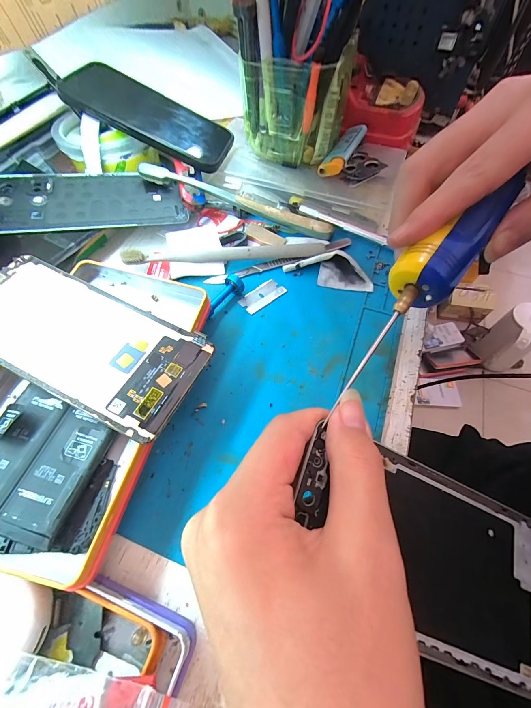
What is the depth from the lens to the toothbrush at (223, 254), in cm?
25.6
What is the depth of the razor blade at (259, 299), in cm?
25.0
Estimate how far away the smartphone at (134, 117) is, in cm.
28.4
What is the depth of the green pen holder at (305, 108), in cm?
28.3
